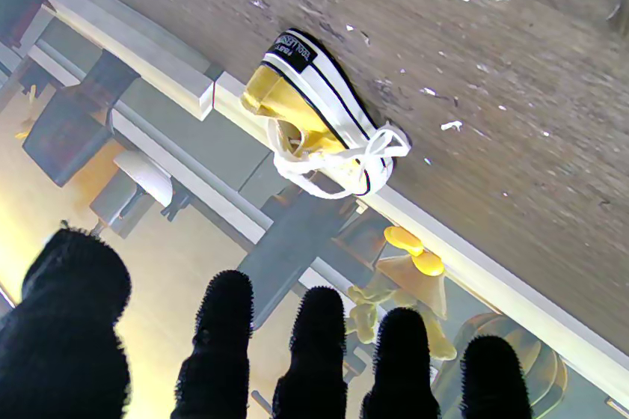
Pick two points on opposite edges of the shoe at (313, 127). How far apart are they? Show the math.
Physical size ≈ 9.2 cm
Edges: (275, 164), (353, 90)
Apparent size = √((353 − 275)² + (164 − 90)²) = 108 px
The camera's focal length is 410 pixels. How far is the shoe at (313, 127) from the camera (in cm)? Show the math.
Distance from the camera = focal length × physical size / apparent size = 410 × 9.2 / 108 = 34.9 cm
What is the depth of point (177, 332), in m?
0.65
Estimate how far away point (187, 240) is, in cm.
66.1
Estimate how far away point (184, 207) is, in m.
0.67
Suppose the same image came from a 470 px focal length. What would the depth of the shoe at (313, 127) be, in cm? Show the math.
Distance from the camera = focal length × physical size / apparent size = 470 × 9.2 / 108 = 40.0 cm
